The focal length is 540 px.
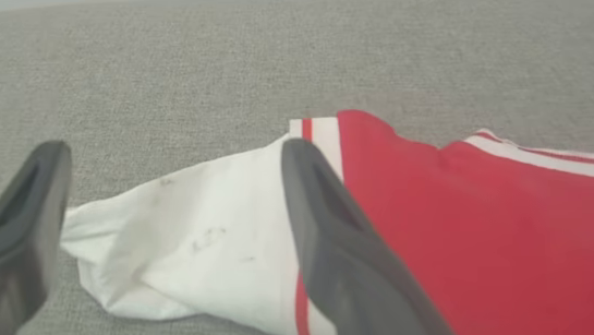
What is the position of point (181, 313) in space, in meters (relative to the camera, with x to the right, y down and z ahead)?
(-0.040, 0.051, 0.187)

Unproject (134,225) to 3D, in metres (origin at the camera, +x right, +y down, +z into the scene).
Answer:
(-0.055, 0.020, 0.179)

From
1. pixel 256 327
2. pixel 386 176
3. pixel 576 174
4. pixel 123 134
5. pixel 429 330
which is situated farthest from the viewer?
pixel 123 134

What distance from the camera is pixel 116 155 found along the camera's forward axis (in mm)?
250

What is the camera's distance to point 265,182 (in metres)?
0.201

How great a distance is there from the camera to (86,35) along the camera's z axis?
1.181 ft

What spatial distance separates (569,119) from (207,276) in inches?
7.21

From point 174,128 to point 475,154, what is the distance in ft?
0.450

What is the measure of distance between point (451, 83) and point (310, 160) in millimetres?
209

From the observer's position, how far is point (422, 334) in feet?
0.229

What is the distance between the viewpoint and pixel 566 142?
9.98 inches

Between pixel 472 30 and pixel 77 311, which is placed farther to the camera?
pixel 472 30

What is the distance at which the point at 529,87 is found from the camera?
28.7 cm

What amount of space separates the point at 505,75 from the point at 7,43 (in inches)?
12.90

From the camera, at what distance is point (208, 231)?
19.4 centimetres

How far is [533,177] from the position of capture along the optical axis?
220 mm

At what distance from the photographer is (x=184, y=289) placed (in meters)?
0.184

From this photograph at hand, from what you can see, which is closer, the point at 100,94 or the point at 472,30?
the point at 100,94

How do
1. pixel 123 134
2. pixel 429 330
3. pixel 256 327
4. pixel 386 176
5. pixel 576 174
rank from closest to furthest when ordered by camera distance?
1. pixel 429 330
2. pixel 256 327
3. pixel 386 176
4. pixel 576 174
5. pixel 123 134

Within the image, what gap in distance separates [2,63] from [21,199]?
0.298 m

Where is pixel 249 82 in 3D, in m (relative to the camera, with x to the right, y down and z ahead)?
(-0.027, -0.048, 0.297)

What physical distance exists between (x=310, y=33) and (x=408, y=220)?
0.184 meters
